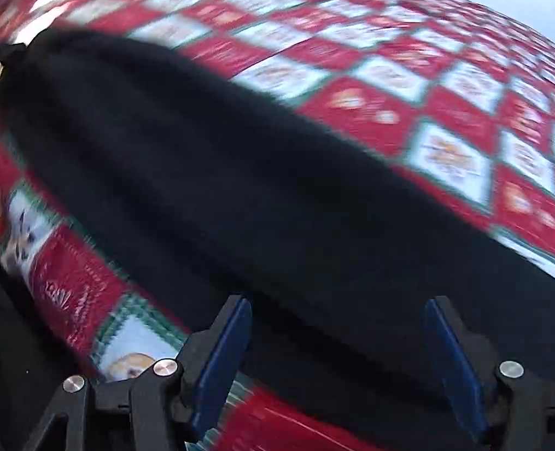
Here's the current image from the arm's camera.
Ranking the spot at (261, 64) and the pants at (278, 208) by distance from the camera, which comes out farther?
spot at (261, 64)
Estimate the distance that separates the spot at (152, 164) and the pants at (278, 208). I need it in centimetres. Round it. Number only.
10
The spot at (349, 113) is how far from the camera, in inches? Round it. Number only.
11
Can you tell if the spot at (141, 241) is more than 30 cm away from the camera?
no
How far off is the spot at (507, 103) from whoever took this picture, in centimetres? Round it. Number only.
39
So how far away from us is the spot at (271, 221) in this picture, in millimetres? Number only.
211
